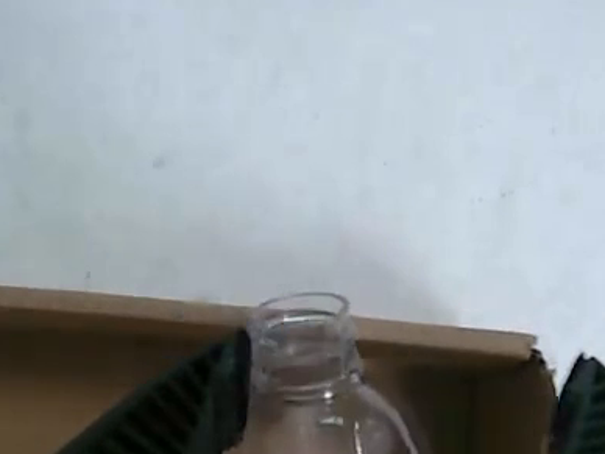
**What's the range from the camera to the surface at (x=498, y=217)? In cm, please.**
roughly 19.1 centimetres

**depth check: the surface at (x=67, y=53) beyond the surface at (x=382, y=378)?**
yes

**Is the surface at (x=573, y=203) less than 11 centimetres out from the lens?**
no

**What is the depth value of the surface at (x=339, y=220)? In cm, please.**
roughly 19.5 centimetres

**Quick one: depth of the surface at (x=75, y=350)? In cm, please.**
roughly 18.8 centimetres

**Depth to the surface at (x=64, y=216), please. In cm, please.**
roughly 20.2 centimetres

